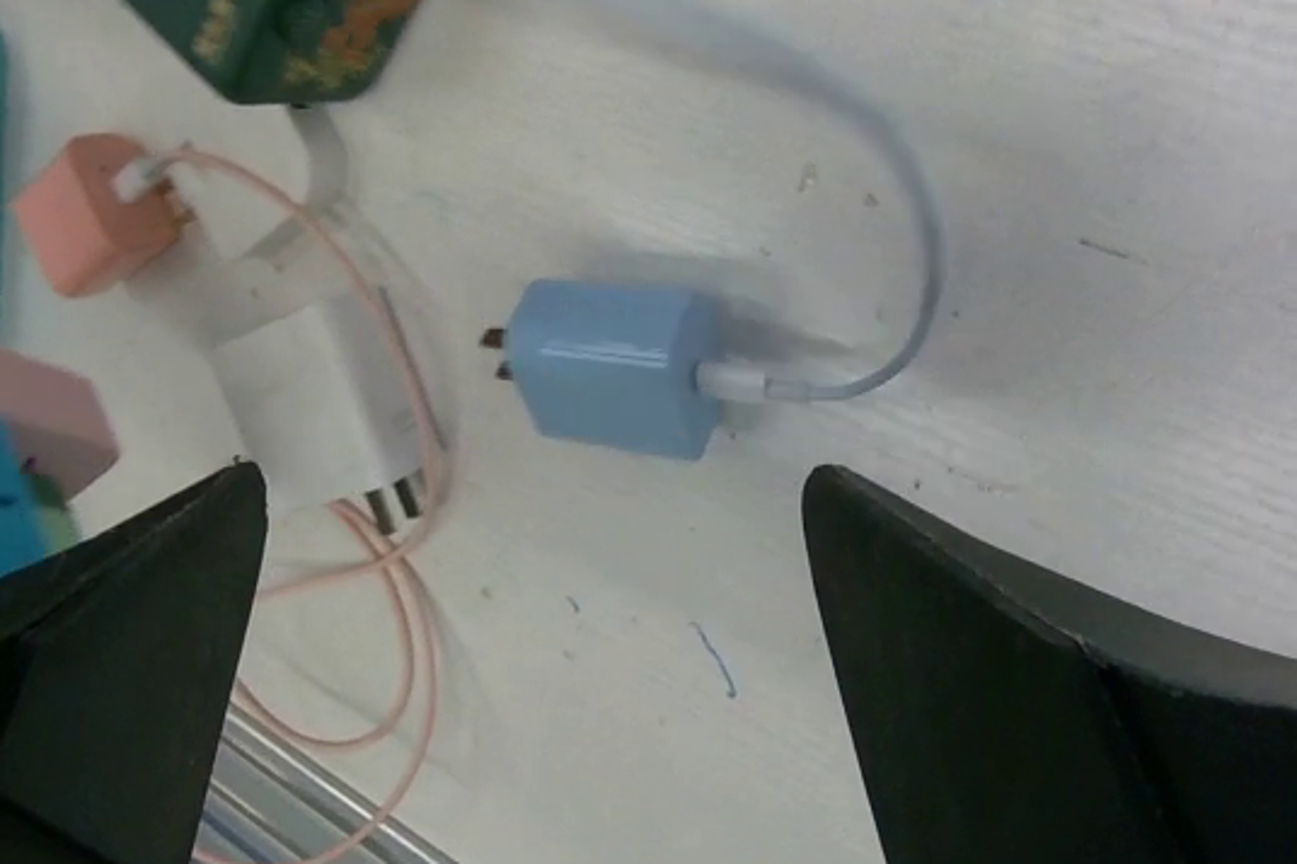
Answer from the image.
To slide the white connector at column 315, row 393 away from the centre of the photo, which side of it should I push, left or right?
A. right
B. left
A
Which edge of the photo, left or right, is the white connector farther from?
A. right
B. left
A
